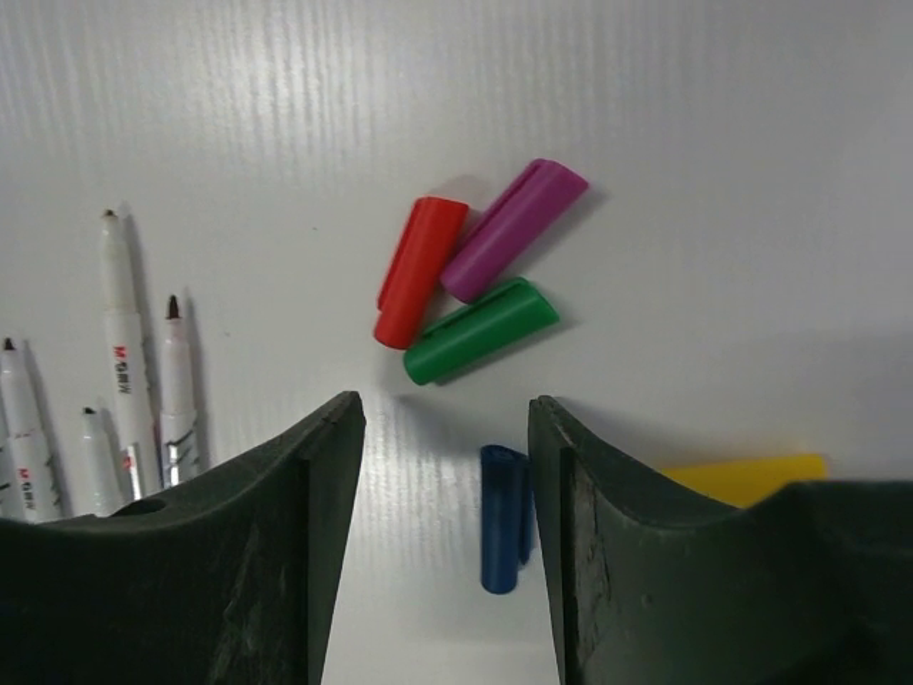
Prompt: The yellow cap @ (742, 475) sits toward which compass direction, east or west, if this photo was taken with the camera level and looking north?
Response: east

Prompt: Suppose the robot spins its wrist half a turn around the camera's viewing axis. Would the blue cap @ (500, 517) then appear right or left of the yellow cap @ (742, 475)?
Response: right

